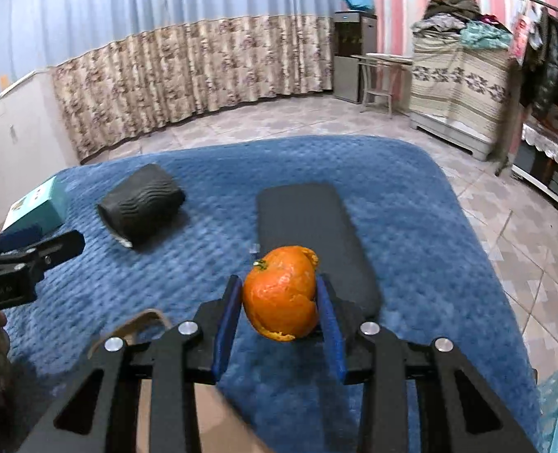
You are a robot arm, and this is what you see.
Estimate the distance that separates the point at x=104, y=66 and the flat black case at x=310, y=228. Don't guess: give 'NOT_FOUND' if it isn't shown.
About 89.6 inches apart.
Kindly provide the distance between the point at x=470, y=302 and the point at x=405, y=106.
My estimate is 94.9 inches.
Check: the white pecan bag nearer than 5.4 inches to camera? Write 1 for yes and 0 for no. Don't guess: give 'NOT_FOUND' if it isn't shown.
NOT_FOUND
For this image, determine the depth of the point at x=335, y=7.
Its depth is about 76.2 inches.
